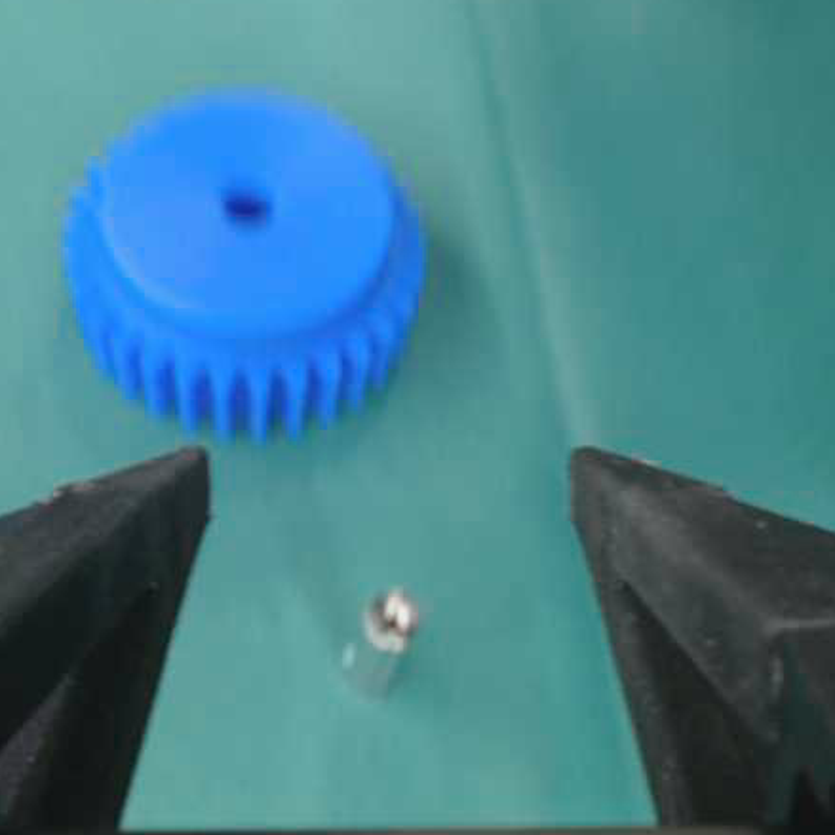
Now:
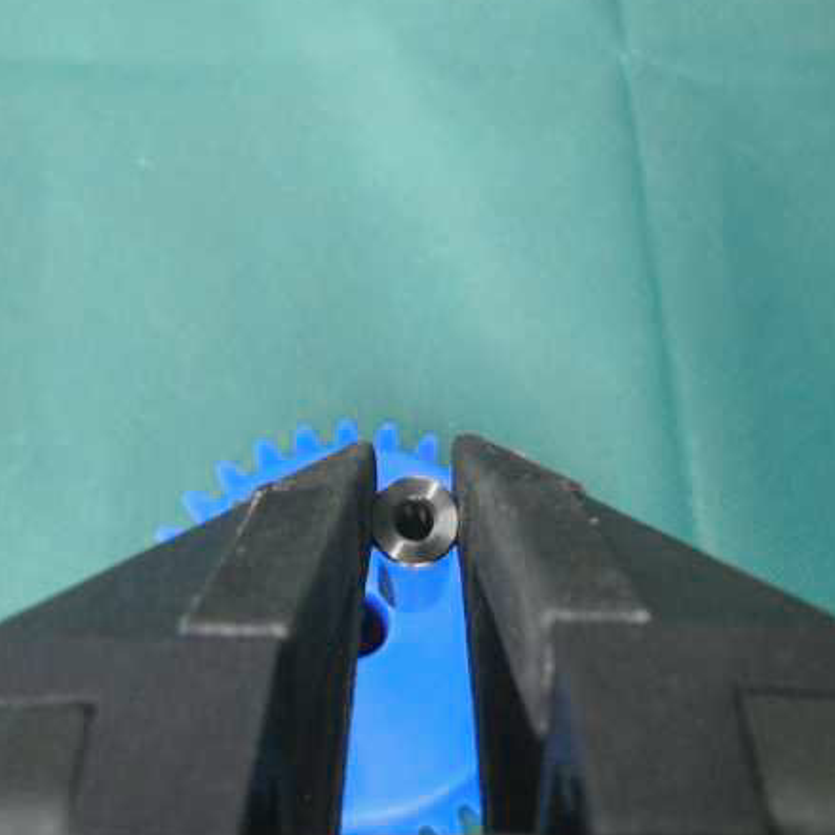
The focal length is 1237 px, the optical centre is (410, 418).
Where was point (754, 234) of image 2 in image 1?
[562, 8]
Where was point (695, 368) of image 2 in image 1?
[519, 94]
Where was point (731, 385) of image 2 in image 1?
[548, 106]
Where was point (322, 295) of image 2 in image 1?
[216, 42]
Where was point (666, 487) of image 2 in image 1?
[499, 173]
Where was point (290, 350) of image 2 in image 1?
[189, 79]
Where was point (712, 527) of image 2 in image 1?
[537, 201]
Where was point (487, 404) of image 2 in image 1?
[352, 116]
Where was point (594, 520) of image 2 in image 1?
on the gripper
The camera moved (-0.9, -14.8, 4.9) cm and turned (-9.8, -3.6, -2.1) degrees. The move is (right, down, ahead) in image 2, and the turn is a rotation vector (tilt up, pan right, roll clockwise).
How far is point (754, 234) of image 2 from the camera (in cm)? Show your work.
Same point in image 1: (562, 8)
Lens distortion: small
Without the rotation = (562, 8) rotated by (9.8, 3.6, 2.1) degrees = (677, -241)
Shift in y = -241 - 234 = -475 px
Pixels from centre = -241 - 418 = -659 px
Depth = (focal length * move down - pixels from centre * move ahead) / shift = (1237 * (-14.8) - (-659) * 4.9) / (-475) = (-18307.6 - (-3229.1)) / (-475) = -15078.5 / (-475) = 31.7 cm
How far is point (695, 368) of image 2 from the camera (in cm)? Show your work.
Same point in image 1: (519, 94)
Lens distortion: small
Without the rotation = (519, 94) rotated by (9.8, 3.6, 2.1) degrees = (624, -143)
Shift in y = -143 - 368 = -511 px
Pixels from centre = -143 - 418 = -561 px
Depth = (focal length * move down - pixels from centre * move ahead) / shift = (1237 * (-14.8) - (-561) * 4.9) / (-511) = (-18307.6 - (-2748.9)) / (-511) = -15558.7 / (-511) = 30.4 cm
